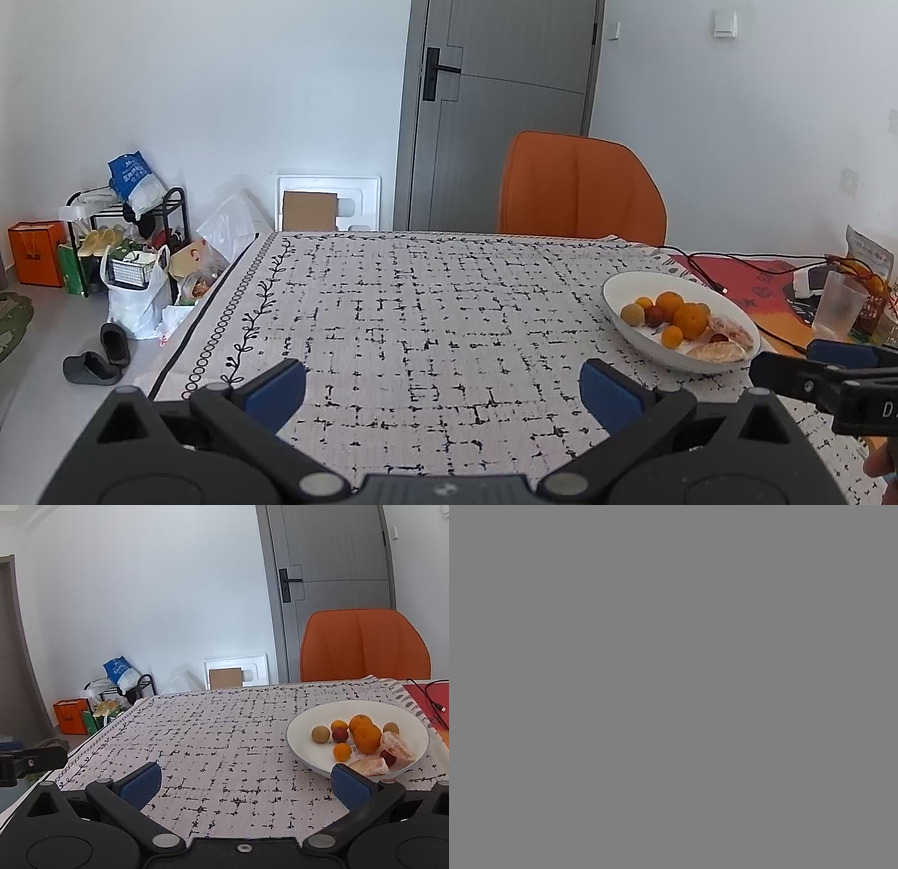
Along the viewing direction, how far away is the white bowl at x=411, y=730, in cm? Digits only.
31
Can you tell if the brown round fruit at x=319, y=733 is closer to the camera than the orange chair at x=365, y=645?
yes
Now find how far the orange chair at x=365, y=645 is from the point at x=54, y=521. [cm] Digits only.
286
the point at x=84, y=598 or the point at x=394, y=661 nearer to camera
point at x=394, y=661
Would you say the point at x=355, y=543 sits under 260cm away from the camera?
yes
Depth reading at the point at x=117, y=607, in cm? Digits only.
201
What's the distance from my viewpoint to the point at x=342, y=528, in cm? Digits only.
142
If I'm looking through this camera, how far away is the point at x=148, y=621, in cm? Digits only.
199
